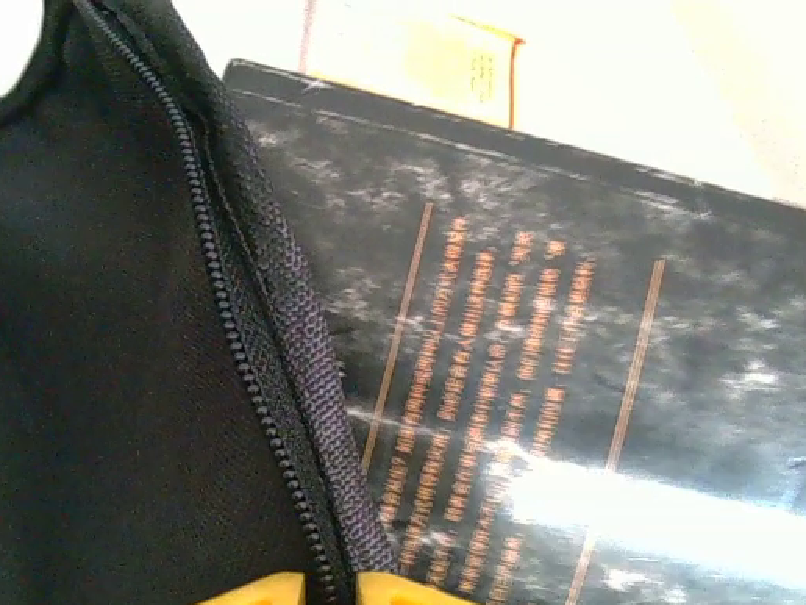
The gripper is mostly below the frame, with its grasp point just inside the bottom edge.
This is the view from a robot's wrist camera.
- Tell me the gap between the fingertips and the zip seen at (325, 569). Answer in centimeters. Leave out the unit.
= 0.5
